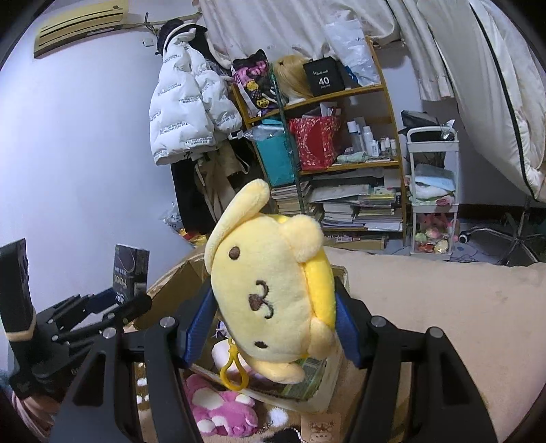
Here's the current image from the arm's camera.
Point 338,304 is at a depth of 9.1 centimeters.
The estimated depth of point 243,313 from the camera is 9.2 centimeters.
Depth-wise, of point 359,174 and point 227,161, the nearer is point 359,174.
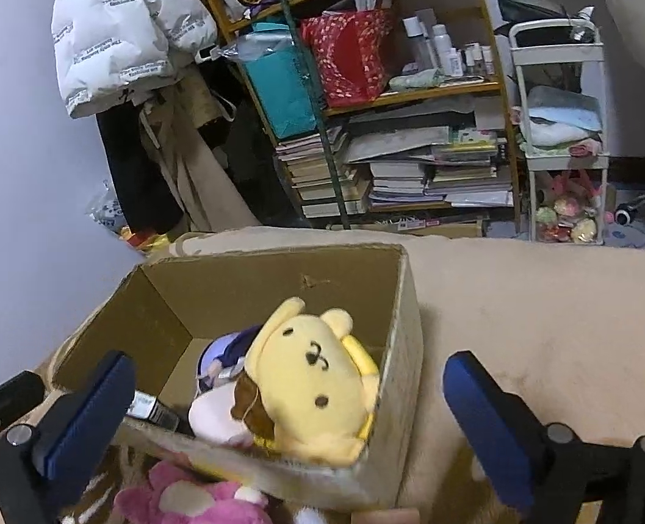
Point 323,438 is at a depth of 17.2 centimeters.
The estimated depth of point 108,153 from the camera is 99.8 centimeters.
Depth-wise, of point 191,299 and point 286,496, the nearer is point 286,496.
